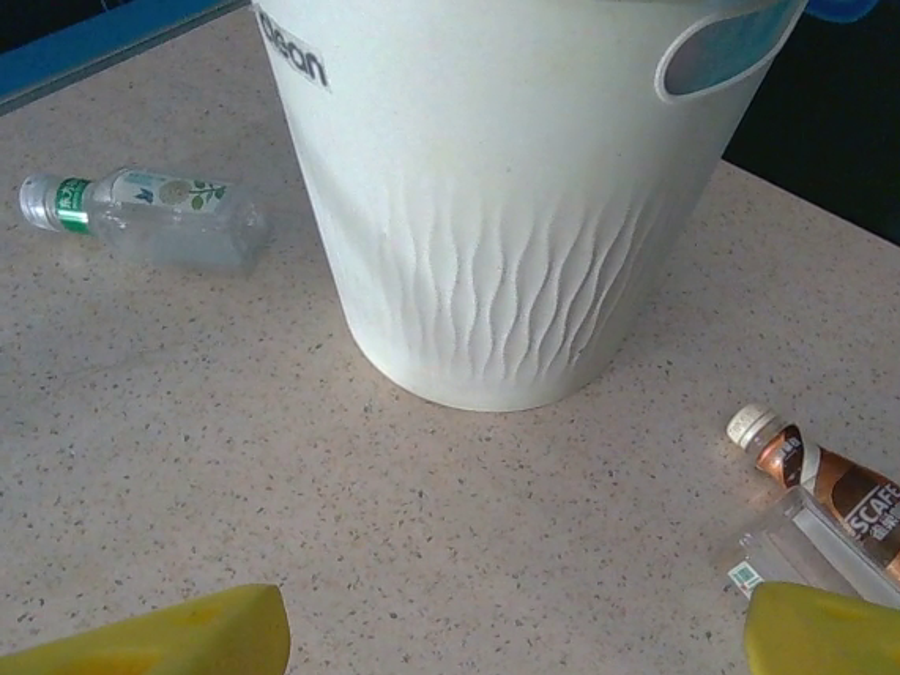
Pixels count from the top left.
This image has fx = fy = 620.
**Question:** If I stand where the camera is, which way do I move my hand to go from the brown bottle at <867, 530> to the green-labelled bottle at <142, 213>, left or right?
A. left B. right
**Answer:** A

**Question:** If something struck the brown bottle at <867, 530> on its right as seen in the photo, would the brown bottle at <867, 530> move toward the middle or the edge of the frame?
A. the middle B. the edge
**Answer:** A

